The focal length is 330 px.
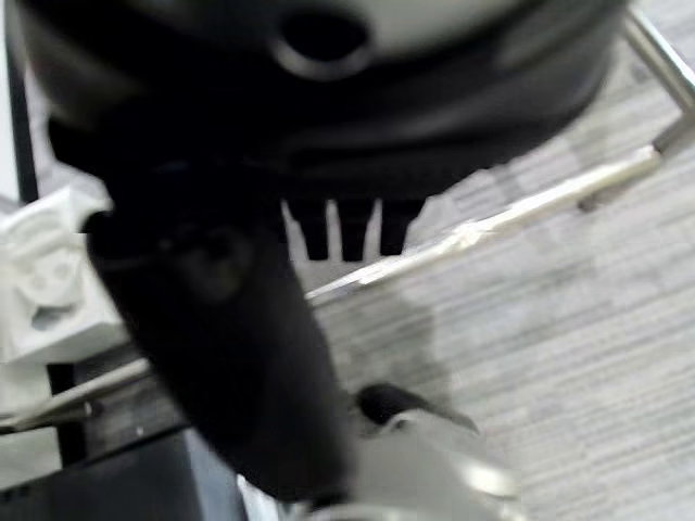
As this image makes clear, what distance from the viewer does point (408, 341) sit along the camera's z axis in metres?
0.646

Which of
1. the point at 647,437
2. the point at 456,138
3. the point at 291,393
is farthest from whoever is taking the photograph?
the point at 647,437

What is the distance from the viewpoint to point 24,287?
625 mm

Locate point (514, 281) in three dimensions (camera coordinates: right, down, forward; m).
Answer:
(0.323, 0.018, 0.628)

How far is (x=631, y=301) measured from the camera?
581mm

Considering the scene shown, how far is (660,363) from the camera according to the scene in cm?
55.5

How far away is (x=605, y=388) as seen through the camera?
567 mm

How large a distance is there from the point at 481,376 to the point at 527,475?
17.8 cm

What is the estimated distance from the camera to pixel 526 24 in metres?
0.043

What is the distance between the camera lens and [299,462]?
83 mm

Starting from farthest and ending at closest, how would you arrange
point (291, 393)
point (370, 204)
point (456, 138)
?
point (370, 204)
point (291, 393)
point (456, 138)

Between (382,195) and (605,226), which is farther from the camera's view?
(605,226)

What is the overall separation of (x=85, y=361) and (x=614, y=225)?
42.54 inches

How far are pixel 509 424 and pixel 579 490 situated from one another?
14.3 centimetres

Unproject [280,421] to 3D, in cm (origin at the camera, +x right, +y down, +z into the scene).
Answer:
(-1.5, 3.5, 7.8)

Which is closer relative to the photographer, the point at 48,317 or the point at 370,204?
the point at 370,204

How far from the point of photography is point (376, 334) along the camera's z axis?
2.174 feet

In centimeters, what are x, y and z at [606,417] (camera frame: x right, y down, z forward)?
(44.7, 24.9, 55.9)

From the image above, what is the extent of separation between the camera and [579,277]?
60.6 centimetres

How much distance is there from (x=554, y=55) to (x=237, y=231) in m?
0.058

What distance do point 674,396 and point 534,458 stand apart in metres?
0.253

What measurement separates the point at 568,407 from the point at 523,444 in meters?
0.101
